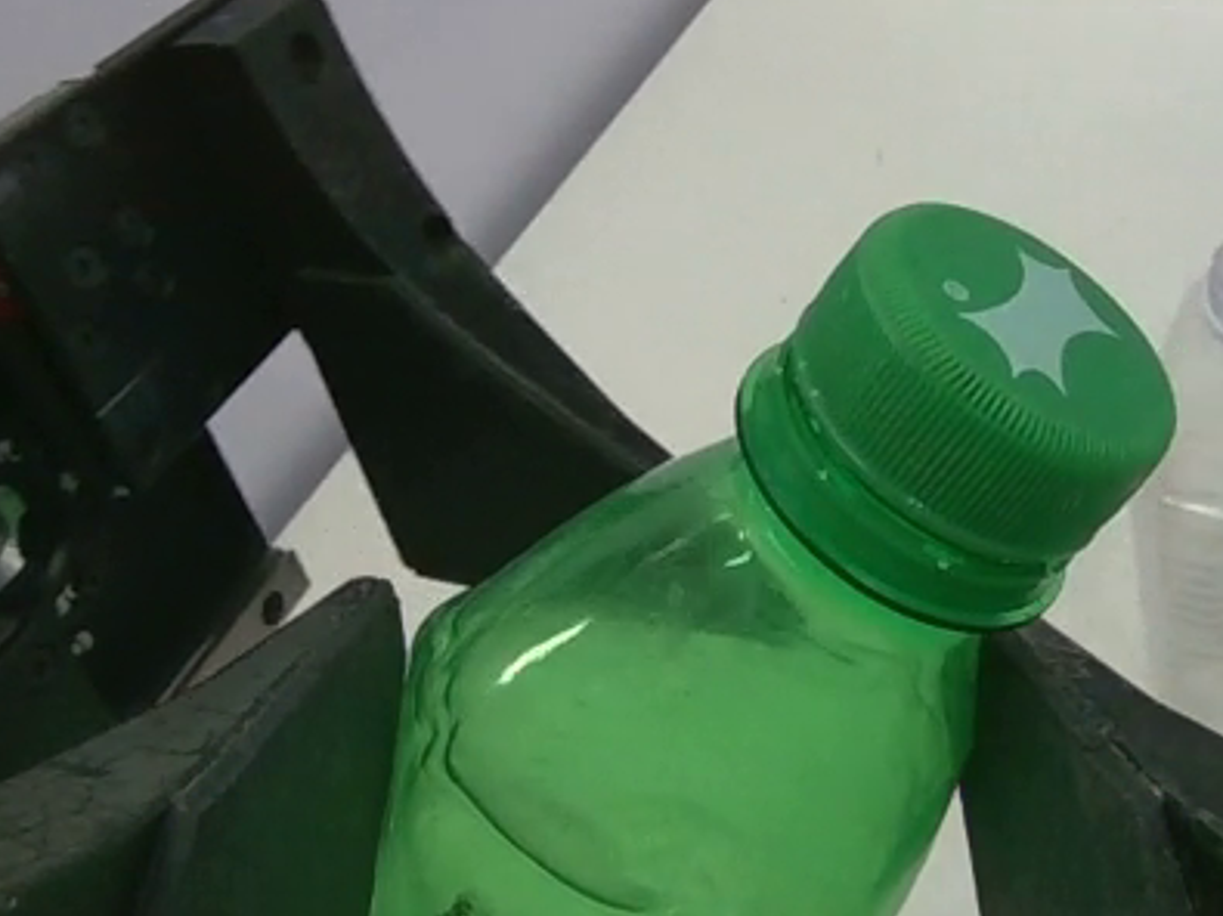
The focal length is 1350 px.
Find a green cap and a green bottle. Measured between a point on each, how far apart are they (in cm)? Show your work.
Green cap: pixel (955, 406), depth ≈ 10.8 cm
Green bottle: pixel (688, 700), depth ≈ 12.0 cm
Difference across the image ≈ 3.4 cm
Depth difference = 12.0 - 10.8 = 1.2 cm
Distance = √(difference across the image² + depth difference²) = √(3.4² + 1.2²) = 3.6 cm
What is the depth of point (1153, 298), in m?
0.665
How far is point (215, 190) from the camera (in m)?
0.194
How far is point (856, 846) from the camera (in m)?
0.122
